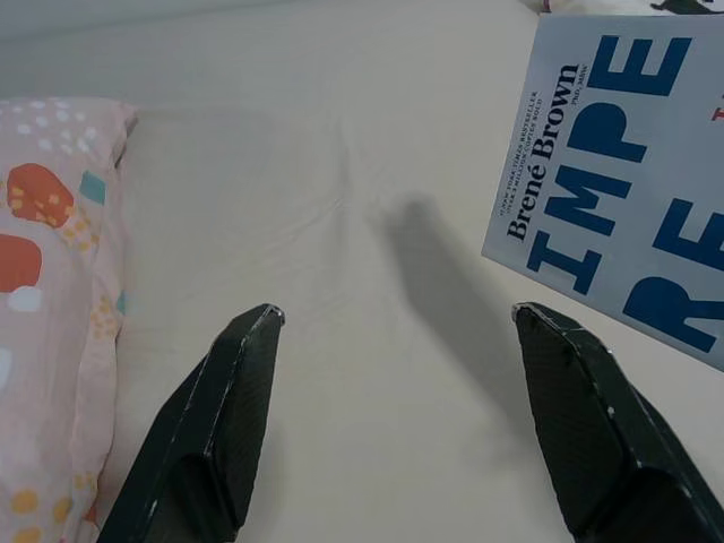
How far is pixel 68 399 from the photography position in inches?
13.26

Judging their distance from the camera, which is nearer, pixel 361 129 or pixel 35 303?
pixel 35 303

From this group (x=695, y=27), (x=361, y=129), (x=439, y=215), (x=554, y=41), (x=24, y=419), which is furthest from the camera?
(x=361, y=129)

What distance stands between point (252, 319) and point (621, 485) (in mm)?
71

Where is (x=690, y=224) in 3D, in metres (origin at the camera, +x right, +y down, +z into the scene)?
(0.147, -0.021, 0.211)

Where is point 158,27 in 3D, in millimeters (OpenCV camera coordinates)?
(-349, -409, 783)

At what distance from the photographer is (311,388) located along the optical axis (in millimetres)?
376

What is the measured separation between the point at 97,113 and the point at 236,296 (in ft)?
0.962

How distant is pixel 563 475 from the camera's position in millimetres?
82

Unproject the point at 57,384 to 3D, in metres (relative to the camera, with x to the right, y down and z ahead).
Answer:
(-0.223, 0.082, 0.335)

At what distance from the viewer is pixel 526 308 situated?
0.107 m

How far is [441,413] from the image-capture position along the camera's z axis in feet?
1.183

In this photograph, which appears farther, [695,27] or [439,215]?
[439,215]

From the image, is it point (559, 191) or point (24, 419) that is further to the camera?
point (24, 419)

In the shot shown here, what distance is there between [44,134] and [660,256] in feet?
1.744

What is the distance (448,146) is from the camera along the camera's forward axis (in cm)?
55.0

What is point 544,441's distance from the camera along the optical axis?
91 millimetres

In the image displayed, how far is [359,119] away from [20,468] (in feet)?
1.565

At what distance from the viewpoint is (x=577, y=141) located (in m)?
0.249

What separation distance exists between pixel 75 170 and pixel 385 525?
1.413ft

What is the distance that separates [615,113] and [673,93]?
0.084 ft

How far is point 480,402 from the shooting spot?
0.365m

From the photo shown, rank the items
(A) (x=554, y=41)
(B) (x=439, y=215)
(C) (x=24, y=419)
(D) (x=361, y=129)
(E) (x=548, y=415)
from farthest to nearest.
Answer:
1. (D) (x=361, y=129)
2. (B) (x=439, y=215)
3. (C) (x=24, y=419)
4. (A) (x=554, y=41)
5. (E) (x=548, y=415)
